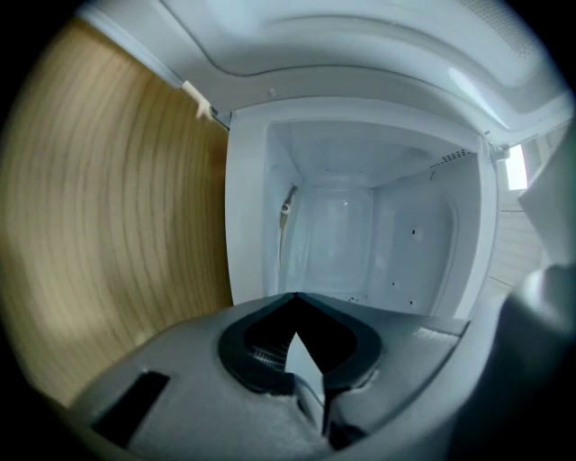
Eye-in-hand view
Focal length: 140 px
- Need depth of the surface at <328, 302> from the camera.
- 8.2cm.
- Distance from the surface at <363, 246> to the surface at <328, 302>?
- 22.5cm.
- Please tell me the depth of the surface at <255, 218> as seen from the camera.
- 7.7cm.
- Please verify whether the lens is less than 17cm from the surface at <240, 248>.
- Yes.
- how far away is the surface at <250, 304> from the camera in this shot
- 8.3cm.
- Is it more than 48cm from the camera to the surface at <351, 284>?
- No.
